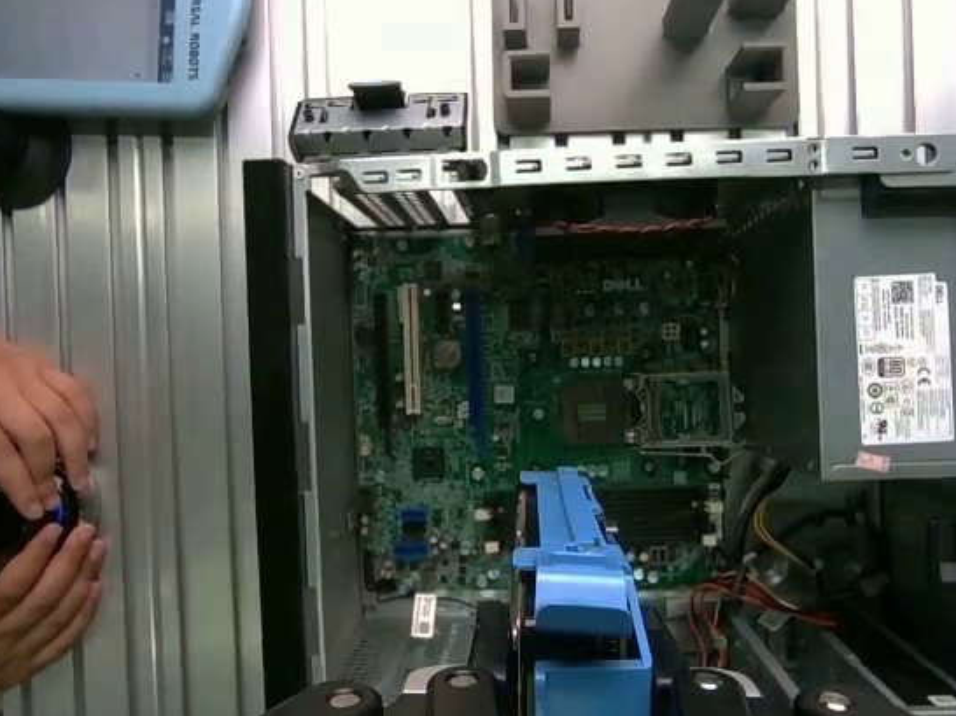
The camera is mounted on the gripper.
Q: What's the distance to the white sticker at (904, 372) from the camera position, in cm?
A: roughly 31.5cm
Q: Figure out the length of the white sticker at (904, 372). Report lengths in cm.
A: roughly 7.8cm
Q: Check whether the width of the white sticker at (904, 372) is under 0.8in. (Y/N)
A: N
